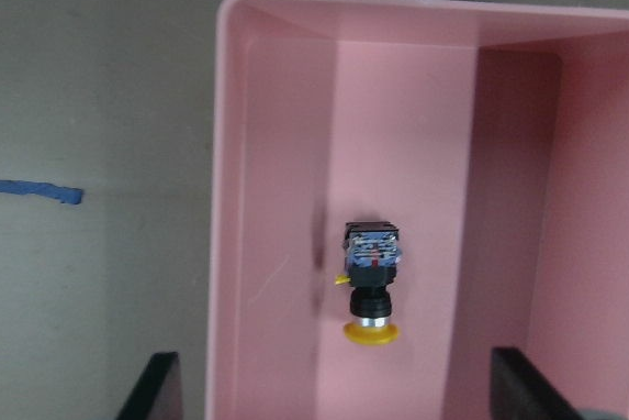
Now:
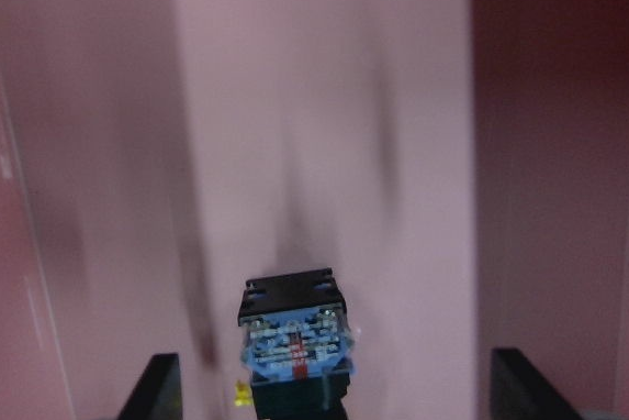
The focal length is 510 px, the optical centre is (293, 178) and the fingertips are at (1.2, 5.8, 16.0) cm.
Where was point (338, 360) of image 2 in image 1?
[393, 261]
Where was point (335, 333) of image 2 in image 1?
[394, 246]
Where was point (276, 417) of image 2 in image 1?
[358, 286]
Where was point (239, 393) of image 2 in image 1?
[338, 277]
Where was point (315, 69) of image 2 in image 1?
[396, 122]
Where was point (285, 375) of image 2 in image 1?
[367, 264]
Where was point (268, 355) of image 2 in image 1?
[361, 253]
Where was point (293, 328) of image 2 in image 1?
[375, 240]
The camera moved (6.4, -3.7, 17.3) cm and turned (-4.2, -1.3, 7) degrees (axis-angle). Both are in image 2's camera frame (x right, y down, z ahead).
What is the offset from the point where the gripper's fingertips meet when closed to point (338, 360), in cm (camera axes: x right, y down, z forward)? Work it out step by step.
Same point in image 1: (393, 261)
Lens distortion: small
With the camera's turn undone = (393, 261) rotated by (4.2, 1.3, -7) degrees = (411, 210)
Shift in y = 210 − 360 = -150 px
Pixels from centre = 210 − 178 = 32 px
Depth = (focal length × move down − pixels from centre × move ahead) ÷ shift = (510 × (-3.7) − 32 × 17.3) ÷ (-150) = (-1887 − 553.6) ÷ (-150) = -2440.6 ÷ (-150) = 16.3 cm
Right of the camera = (x − centre x) × depth ÷ focal length = (338 − 293) × 16.3 ÷ 510 = 1.4 cm
Down from the camera = (y − centre y) × depth ÷ focal length = (360 − 178) × 16.3 ÷ 510 = 5.8 cm
From the fingertips = (right, down, depth) − fingertips = (1.4, 5.8, 16.3) − (1.2, 5.8, 16.0) = (0.2, 0.0, 0.3) cm
Between the fingers? yes
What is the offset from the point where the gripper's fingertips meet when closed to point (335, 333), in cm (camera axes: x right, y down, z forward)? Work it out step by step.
Same point in image 1: (394, 246)
Lens distortion: small
With the camera's turn undone = (394, 246) rotated by (4.2, 1.3, -7) degrees = (411, 195)
Shift in y = 195 − 333 = -138 px
Pixels from centre = 195 − 178 = 17 px
Depth = (focal length × move down − pixels from centre × move ahead) ÷ shift = (510 × (-3.7) − 17 × 17.3) ÷ (-138) = (-1887 − 294.1) ÷ (-138) = -2181.1 ÷ (-138) = 15.8 cm
Right of the camera = (x − centre x) × depth ÷ focal length = (335 − 293) × 15.8 ÷ 510 = 1.3 cm
Down from the camera = (y − centre y) × depth ÷ focal length = (333 − 178) × 15.8 ÷ 510 = 4.8 cm
From the fingertips = (right, down, depth) − fingertips = (1.3, 4.8, 15.8) − (1.2, 5.8, 16.0) = (0.1, -1.0, -0.2) cm
Between the fingers? maybe
